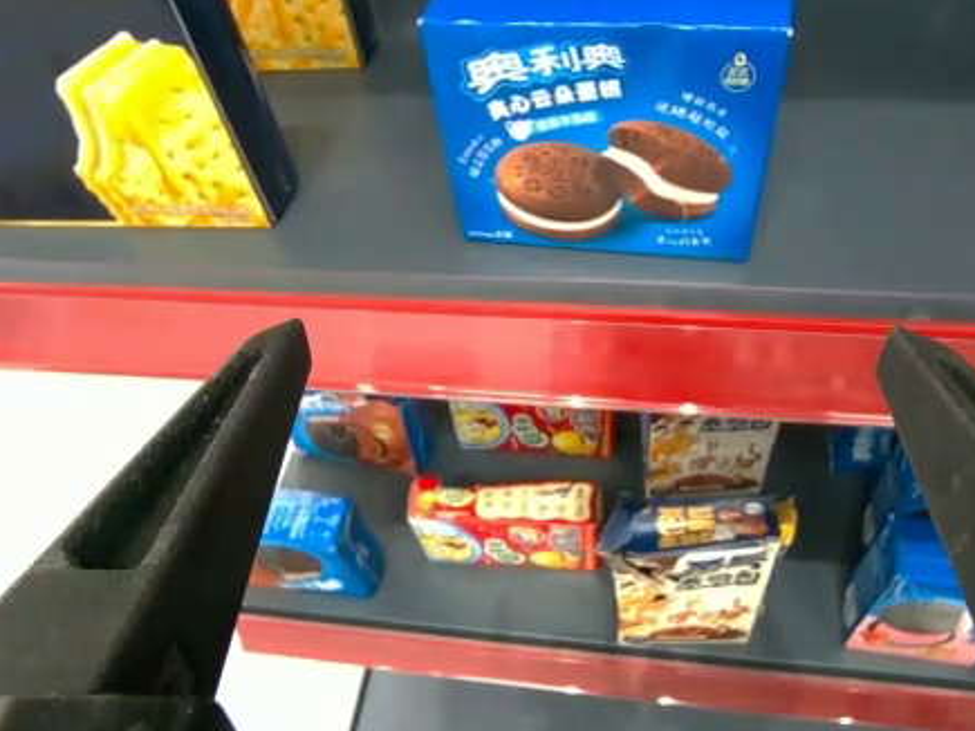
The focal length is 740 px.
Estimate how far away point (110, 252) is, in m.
0.298
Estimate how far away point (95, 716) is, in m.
0.063
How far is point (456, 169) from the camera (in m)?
0.262
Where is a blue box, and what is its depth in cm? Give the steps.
Position in the image: (608, 79)
Opposite edges: (440, 118), (774, 118)
Span in pixels = 774 - 440 = 334 px
True span ≈ 10.7 cm
Distance from the camera = focal length · true span / span in pixels = 740 · 10.7 / 334 = 23.7 cm
